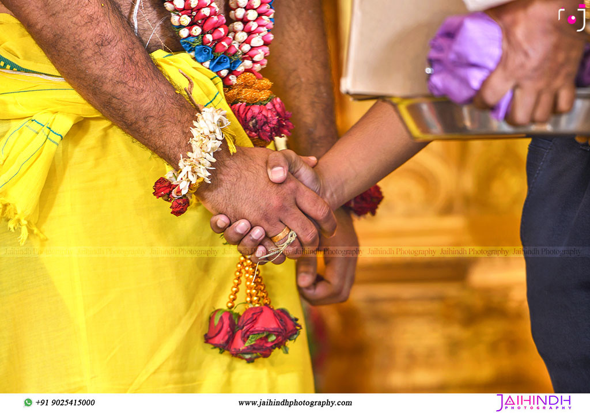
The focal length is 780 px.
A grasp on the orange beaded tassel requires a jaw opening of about 3.5 cm.
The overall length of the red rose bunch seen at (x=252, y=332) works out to 10.2 cm.
